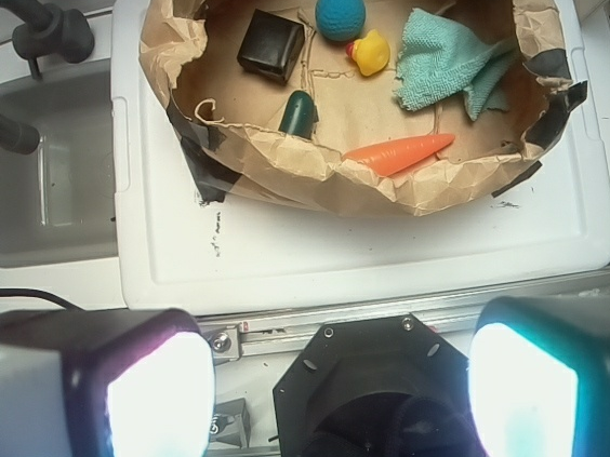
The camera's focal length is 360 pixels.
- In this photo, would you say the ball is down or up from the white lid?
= up
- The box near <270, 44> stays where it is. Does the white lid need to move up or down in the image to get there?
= up
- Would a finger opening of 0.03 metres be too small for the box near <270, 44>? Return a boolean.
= true
